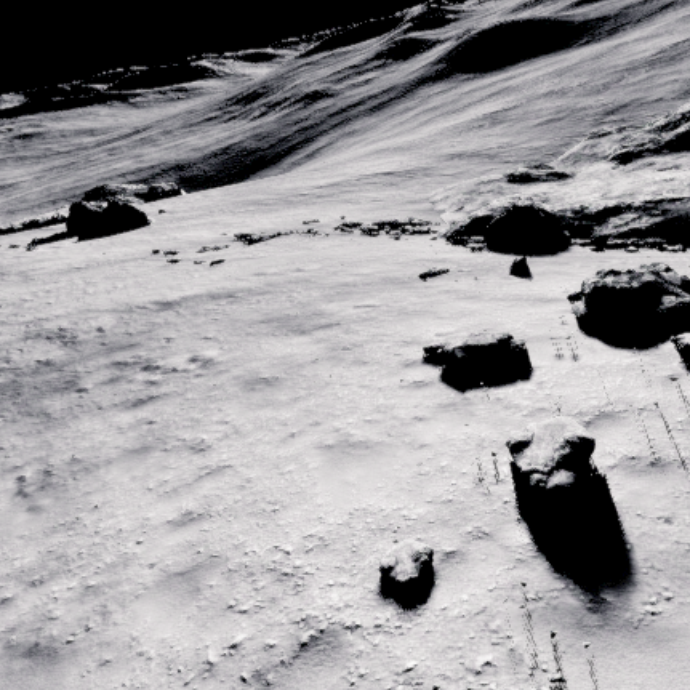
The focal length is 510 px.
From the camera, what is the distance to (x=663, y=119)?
120ft

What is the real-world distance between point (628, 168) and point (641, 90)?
37931 mm

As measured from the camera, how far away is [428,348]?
10.1 m

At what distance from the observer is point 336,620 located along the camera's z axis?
491 centimetres

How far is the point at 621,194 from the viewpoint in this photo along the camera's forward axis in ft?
79.1

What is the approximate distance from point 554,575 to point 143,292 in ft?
64.0

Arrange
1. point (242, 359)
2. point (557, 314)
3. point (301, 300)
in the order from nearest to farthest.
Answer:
point (557, 314), point (242, 359), point (301, 300)

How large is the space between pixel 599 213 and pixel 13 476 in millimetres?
23262

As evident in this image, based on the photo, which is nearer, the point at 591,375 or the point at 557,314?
the point at 591,375

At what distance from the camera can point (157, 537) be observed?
7380mm

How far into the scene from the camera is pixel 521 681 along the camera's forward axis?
3.85m

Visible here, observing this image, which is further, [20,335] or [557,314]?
[20,335]

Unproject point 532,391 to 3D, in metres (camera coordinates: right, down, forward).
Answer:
(2.87, 0.68, 7.60)

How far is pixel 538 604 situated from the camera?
14.2 feet

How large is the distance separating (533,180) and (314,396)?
3056cm

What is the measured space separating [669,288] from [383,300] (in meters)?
7.59

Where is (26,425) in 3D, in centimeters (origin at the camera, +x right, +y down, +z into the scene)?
(-697, 168, 1254)

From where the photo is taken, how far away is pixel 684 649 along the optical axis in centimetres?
373

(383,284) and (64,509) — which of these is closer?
(64,509)

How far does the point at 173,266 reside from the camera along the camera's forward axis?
2479cm

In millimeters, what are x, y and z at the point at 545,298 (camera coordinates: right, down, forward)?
(4937, -1169, 12021)

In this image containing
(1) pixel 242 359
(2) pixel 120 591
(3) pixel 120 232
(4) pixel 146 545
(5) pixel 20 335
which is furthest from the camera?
(3) pixel 120 232

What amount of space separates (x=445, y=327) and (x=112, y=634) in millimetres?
7972
